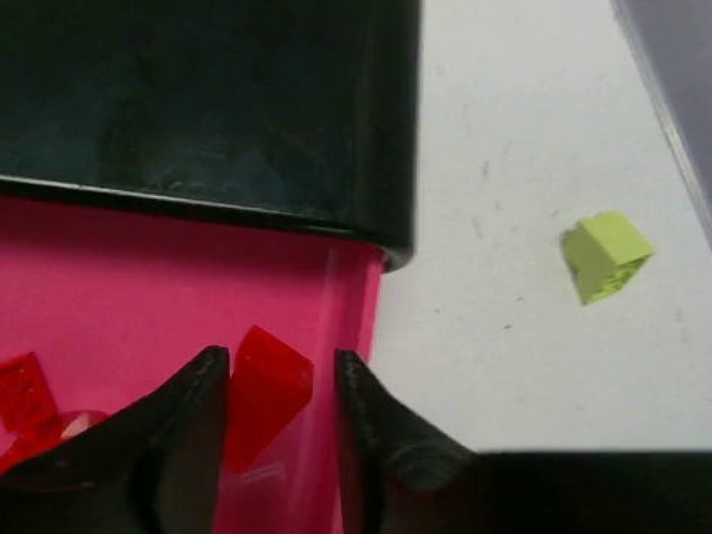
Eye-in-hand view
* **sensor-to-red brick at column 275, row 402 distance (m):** 0.14
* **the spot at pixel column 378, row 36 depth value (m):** 0.20
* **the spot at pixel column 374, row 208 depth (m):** 0.19
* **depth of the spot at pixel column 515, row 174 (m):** 0.43
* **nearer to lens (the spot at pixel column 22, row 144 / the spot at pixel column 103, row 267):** spot at pixel column 22, row 144
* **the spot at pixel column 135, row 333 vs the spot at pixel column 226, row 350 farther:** spot at pixel column 135, row 333
